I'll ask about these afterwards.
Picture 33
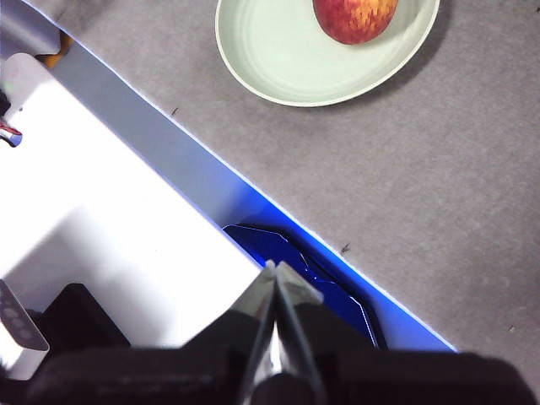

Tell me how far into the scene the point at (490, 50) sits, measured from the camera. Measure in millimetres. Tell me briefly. The depth of the point at (490, 50) is 312 mm.
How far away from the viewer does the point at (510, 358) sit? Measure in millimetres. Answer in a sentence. The camera sees the point at (510, 358) at a depth of 264 mm.
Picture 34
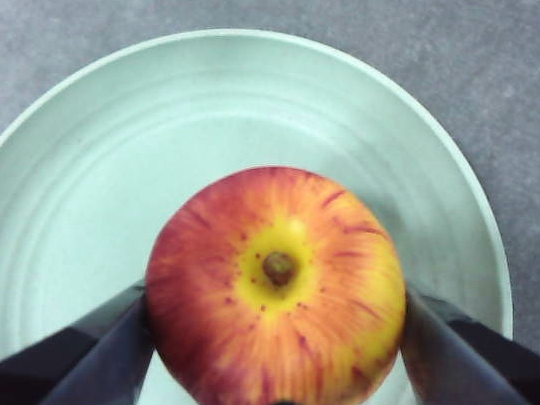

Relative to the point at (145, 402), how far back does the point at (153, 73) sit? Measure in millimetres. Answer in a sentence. Behind the point at (145, 402), at a greater camera distance, sits the point at (153, 73), by 29 mm.
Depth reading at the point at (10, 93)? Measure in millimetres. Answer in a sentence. Seen from the camera, the point at (10, 93) lies at a depth of 218 mm.
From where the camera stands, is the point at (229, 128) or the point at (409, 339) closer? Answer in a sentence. Comparing the point at (229, 128) with the point at (409, 339), the nearer to the camera is the point at (409, 339).
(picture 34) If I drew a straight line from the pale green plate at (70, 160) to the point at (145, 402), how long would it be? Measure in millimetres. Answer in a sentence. From the pale green plate at (70, 160) to the point at (145, 402) it is 108 mm.
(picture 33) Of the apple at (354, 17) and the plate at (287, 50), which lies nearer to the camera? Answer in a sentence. Of the two, the apple at (354, 17) and the plate at (287, 50), the one nearest the camera is the apple.
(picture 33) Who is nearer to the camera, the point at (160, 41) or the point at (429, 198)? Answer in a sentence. The nearer to the camera, of the point at (160, 41) and the point at (429, 198), is the point at (429, 198).
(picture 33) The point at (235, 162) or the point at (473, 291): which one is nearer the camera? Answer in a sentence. Looking at the point at (235, 162) and the point at (473, 291), the camera sits closer to the point at (473, 291).
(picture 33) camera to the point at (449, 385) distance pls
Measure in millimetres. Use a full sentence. The distance from the camera to the point at (449, 385) comes out to 53 mm.
